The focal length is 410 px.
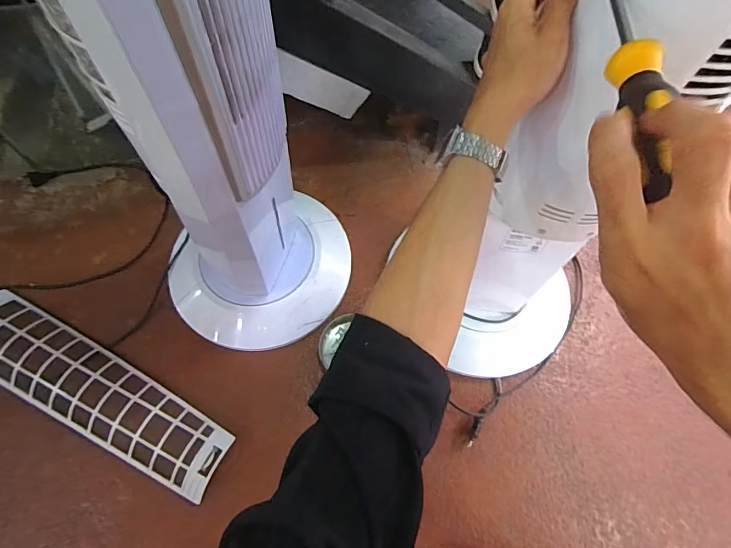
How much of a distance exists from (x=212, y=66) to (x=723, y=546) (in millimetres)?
938

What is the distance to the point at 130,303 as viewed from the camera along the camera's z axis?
771mm

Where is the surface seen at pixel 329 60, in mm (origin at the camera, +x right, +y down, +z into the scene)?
(-76, -441, 856)

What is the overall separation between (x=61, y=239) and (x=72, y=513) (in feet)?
1.688

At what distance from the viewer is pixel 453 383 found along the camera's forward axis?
72.1 cm

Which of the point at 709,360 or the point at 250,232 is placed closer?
the point at 709,360

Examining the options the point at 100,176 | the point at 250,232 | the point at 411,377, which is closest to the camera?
the point at 411,377

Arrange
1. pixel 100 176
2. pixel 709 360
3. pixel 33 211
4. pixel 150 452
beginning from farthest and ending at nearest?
pixel 100 176
pixel 33 211
pixel 150 452
pixel 709 360

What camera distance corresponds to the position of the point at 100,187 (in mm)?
884

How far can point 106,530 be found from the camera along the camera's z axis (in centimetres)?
61.6

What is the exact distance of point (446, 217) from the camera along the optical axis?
1.050 ft

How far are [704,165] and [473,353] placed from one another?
59.3cm

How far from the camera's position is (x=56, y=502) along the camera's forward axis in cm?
62.1

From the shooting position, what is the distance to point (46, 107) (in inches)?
34.95

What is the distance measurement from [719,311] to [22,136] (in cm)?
110.7

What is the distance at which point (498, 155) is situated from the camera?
0.333 m

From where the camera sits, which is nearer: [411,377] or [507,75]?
[411,377]

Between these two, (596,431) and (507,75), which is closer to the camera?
(507,75)

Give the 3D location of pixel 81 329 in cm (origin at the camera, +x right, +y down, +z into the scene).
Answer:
(-52.4, 10.3, 73.8)

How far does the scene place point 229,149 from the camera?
402mm

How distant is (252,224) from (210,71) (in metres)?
0.235

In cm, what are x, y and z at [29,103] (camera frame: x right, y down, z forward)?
(-71.0, -35.9, 85.2)
